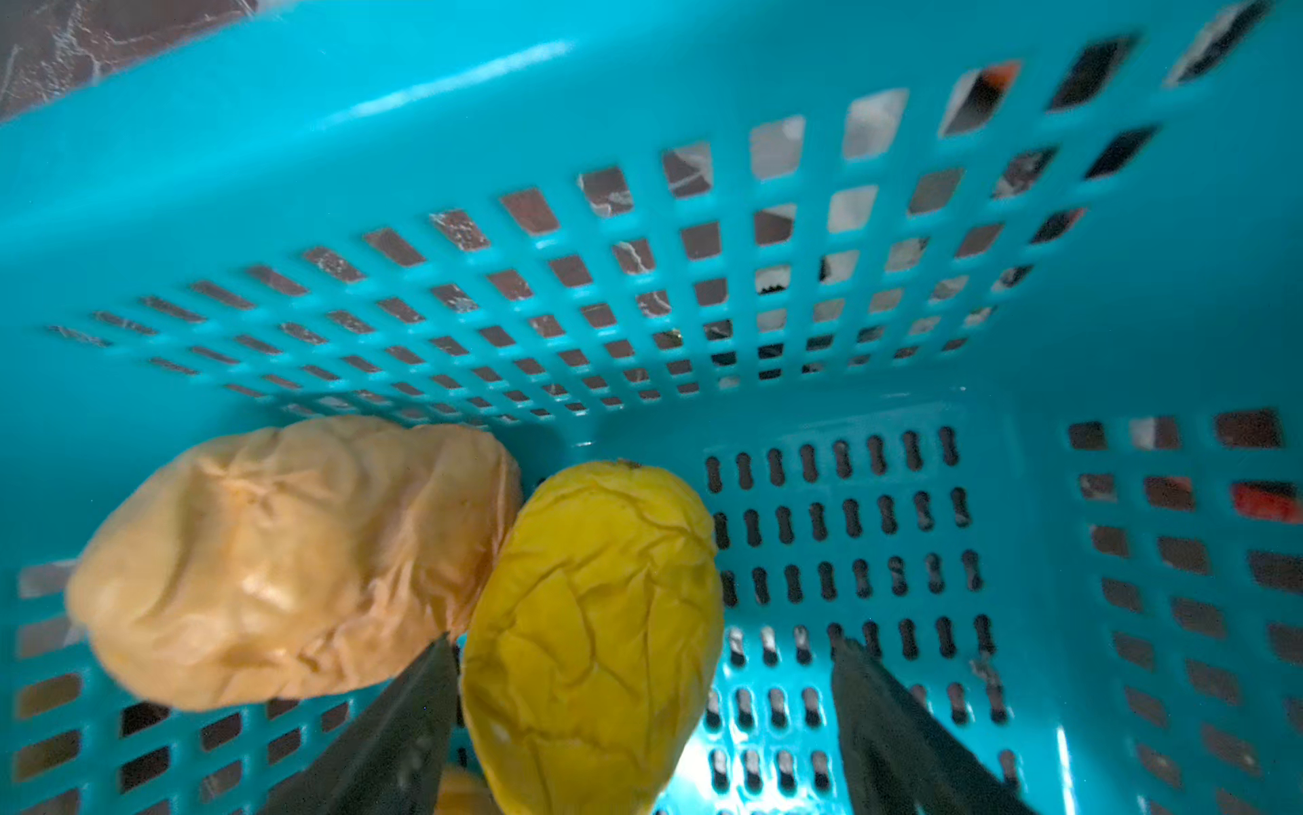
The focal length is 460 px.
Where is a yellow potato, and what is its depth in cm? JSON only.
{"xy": [598, 621], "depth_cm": 9.1}
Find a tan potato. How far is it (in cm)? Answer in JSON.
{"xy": [281, 557], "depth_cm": 8.4}
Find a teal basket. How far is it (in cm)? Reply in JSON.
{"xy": [634, 106], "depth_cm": 4.7}
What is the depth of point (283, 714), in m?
0.127
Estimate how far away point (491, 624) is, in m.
0.098
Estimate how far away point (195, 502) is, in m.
0.082
